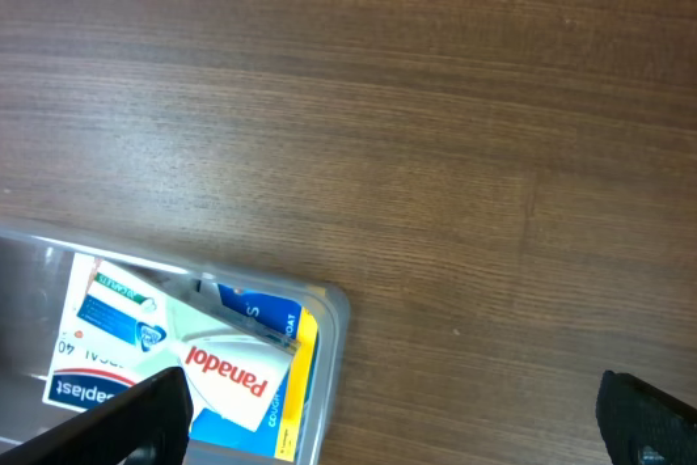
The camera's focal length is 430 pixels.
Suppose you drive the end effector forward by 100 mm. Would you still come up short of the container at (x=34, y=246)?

yes

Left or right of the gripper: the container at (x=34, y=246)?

left

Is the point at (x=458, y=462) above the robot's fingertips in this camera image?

no

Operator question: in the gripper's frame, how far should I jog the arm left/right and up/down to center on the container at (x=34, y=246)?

274 mm to the left; 66 mm down

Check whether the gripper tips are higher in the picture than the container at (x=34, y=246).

no

